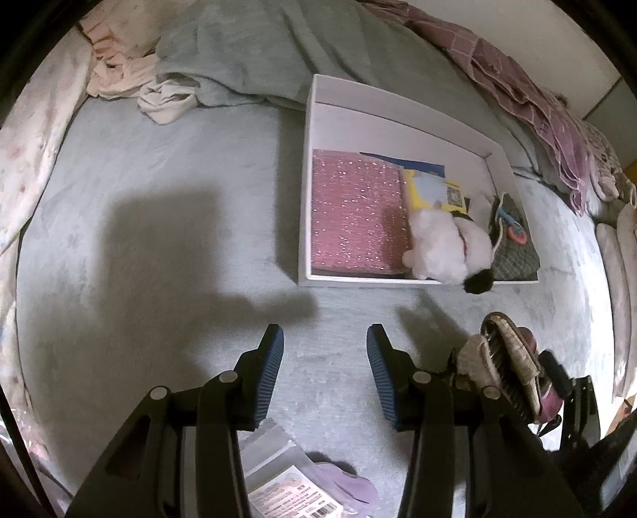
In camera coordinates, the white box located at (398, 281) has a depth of 15 cm.
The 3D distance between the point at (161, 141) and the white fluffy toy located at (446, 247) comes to 29 cm.
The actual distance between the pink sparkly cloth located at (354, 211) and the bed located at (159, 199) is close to 17 cm.
